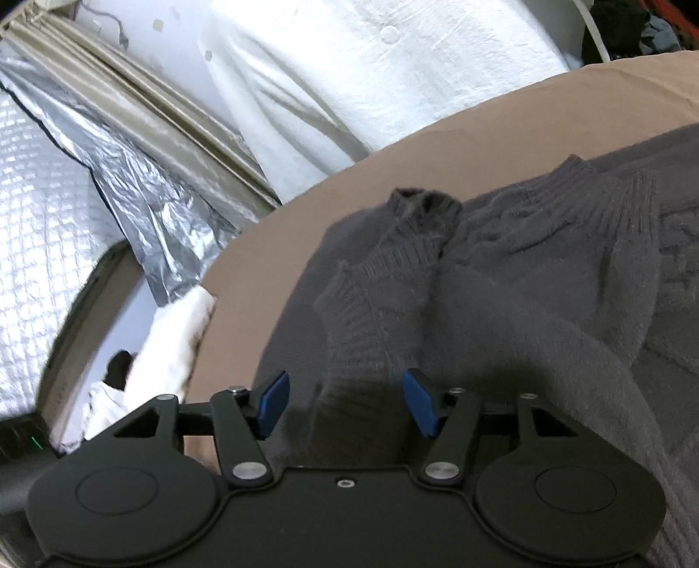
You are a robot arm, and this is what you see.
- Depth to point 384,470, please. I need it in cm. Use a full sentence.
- The distance from the camera to point 384,470 is 5.7 centimetres.
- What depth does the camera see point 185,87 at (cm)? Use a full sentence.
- The distance between the lens and point 185,87 is 105.2 centimetres.
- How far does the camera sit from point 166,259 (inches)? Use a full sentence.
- The camera is separated from point 166,259 by 43.9 inches.
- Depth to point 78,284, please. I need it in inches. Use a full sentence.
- In camera coordinates, point 78,284 has a depth of 29.8 inches.
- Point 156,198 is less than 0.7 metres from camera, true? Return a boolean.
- False
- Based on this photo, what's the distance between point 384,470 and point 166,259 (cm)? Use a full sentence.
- The real-world distance between point 384,470 and point 166,259 is approximately 128.9 centimetres.
